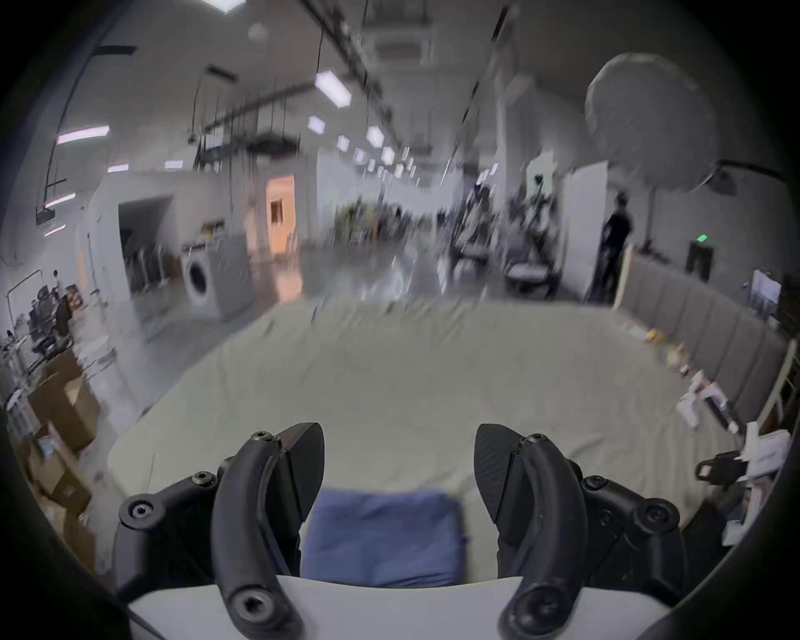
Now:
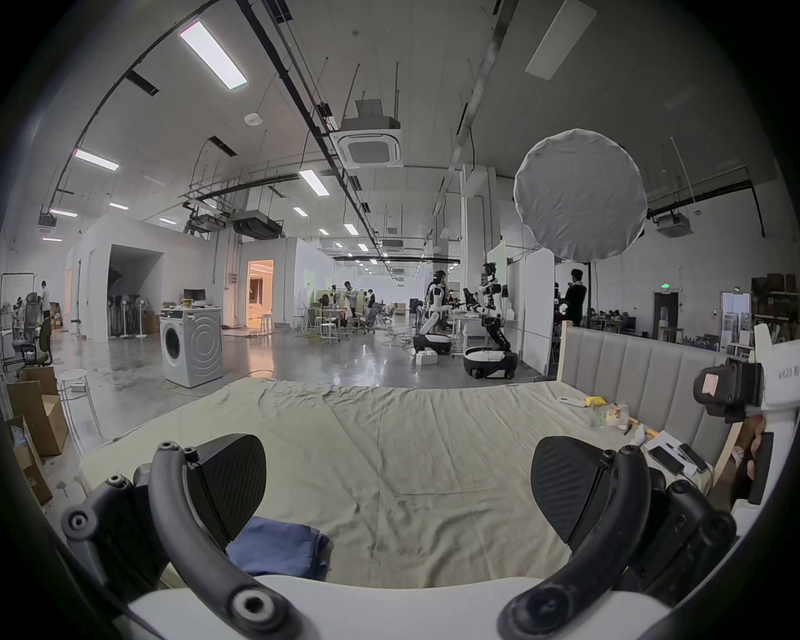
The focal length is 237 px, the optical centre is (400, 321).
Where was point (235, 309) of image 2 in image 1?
[257, 234]
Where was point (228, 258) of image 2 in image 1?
[244, 183]
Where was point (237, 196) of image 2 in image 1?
[245, 119]
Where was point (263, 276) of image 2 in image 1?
[283, 197]
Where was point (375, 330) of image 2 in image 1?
[405, 242]
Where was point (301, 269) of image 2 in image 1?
[324, 183]
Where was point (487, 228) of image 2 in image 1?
[526, 140]
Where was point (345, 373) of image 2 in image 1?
[376, 287]
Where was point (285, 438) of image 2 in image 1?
[358, 366]
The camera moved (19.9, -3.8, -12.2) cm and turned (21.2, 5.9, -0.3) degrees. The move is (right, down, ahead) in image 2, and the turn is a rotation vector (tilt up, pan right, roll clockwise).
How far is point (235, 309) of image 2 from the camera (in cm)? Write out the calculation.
Same point in image 1: (257, 234)
Lens distortion: too large to triangulate
Depth by eye ≈ 648.7 cm
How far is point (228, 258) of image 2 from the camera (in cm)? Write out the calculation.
Same point in image 1: (244, 183)
Lens distortion: too large to triangulate
Depth by eye ≈ 604.7 cm
